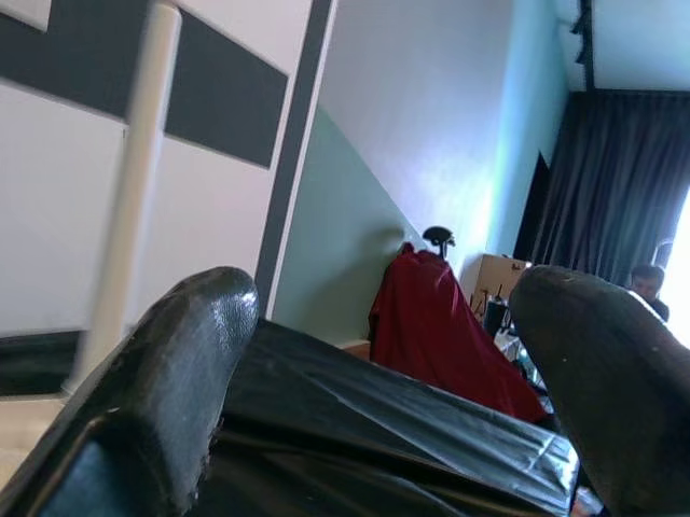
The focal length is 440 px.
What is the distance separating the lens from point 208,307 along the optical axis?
0.077 metres

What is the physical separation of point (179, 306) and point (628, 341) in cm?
7.0

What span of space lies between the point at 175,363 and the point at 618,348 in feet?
0.221

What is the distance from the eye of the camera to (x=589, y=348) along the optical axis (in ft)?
0.243

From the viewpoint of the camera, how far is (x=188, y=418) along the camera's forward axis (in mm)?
68

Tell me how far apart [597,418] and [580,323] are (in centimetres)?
1.6

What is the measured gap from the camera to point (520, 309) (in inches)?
3.83

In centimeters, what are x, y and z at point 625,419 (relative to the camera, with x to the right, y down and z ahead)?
(4.3, 2.5, 6.7)

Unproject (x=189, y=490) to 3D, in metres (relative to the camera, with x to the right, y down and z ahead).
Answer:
(-0.025, 0.036, 0.069)

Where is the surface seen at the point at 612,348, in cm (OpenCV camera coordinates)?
(4.2, 1.4, 6.9)

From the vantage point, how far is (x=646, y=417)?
6.4 cm

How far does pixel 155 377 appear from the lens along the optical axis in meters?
0.061

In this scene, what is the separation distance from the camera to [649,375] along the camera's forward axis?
6.3 centimetres

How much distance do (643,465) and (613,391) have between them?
0.42 inches

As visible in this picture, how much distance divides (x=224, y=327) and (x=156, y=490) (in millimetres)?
28

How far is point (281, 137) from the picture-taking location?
0.802m

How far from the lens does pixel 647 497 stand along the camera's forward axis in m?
0.064
